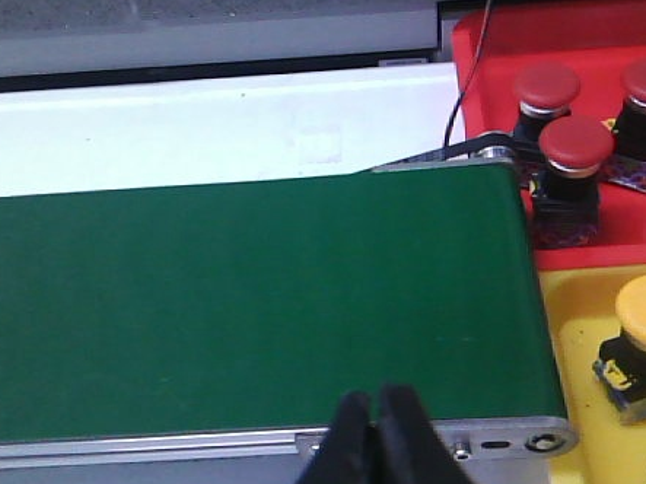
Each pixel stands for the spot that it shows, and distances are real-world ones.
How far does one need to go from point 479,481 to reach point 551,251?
5.09 inches

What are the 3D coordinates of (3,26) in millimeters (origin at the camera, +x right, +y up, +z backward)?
(-232, 157, -548)

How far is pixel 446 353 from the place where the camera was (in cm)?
30.8

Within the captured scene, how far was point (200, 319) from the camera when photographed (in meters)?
0.338

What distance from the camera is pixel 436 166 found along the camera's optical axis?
15.05 inches

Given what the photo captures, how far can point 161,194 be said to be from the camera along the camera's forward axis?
395mm

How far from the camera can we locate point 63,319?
1.143 ft

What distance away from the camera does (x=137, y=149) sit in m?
0.539

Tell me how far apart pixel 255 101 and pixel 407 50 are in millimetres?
126

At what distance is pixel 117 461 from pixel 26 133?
1.118 ft

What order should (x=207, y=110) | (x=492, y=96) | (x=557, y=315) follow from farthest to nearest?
(x=207, y=110)
(x=492, y=96)
(x=557, y=315)

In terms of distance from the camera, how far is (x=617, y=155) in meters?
0.431

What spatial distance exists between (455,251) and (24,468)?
21.5cm

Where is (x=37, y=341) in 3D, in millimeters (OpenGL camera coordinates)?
(-131, -46, -342)

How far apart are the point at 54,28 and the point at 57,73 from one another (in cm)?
5.8

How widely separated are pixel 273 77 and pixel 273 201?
223 millimetres

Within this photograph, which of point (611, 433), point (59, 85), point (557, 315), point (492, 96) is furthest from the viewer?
point (59, 85)

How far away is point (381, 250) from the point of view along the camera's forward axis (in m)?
0.351

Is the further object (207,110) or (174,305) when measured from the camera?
(207,110)

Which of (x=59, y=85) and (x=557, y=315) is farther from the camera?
(x=59, y=85)

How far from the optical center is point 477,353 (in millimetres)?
305

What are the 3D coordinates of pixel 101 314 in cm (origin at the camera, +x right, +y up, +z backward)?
(-10.4, -3.4, -34.7)
